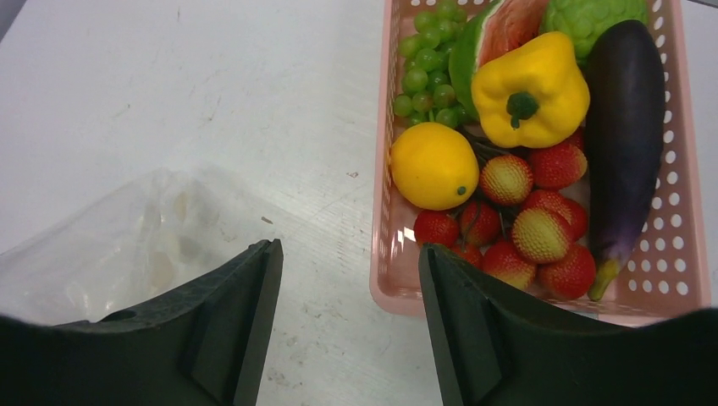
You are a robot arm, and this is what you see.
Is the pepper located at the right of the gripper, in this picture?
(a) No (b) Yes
b
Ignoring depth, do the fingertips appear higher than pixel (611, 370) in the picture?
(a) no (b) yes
b
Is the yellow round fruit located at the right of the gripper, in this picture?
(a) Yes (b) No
a
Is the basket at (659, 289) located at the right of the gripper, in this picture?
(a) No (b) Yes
b
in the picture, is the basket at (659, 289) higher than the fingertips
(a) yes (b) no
b
